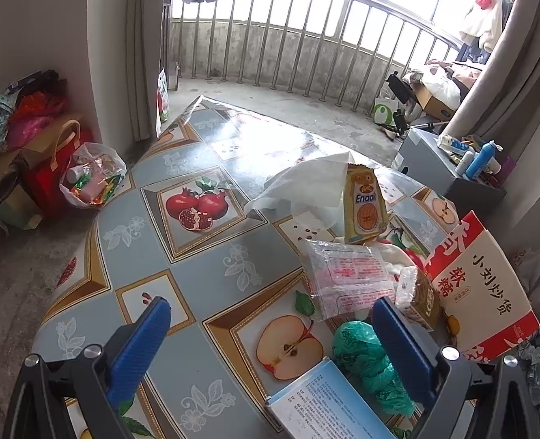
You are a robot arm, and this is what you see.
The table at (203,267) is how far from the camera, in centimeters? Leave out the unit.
26.9
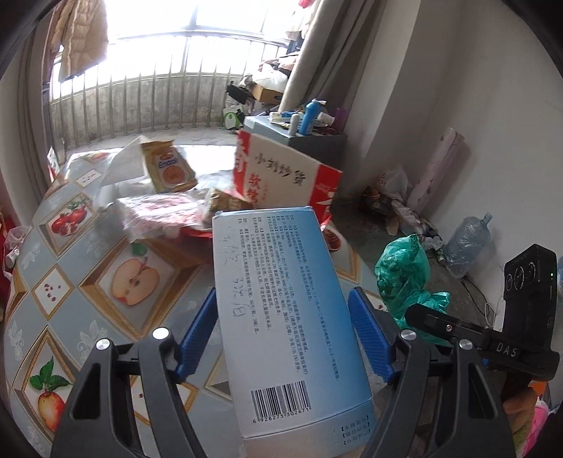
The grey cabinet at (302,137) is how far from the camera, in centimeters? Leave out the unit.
97.0
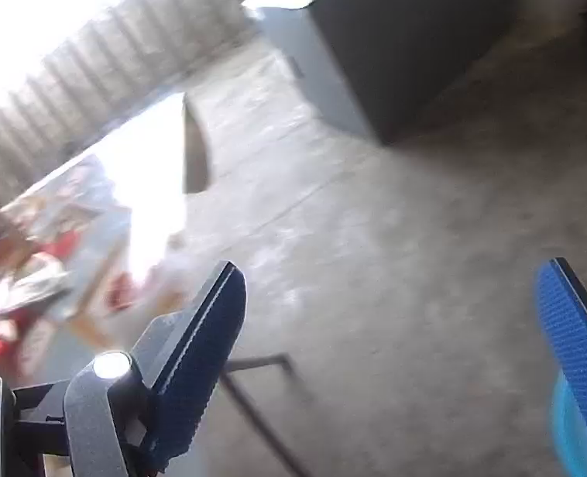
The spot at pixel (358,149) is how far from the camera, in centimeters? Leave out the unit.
113.2
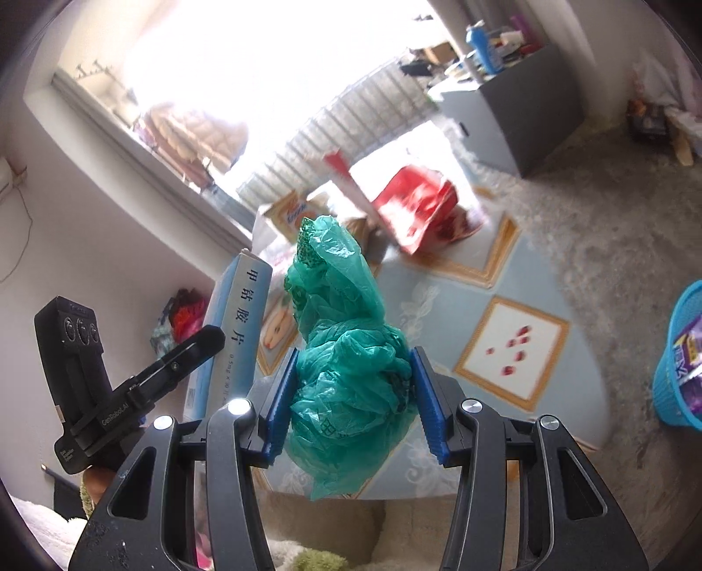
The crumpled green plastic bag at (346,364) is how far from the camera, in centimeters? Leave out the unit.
9.2
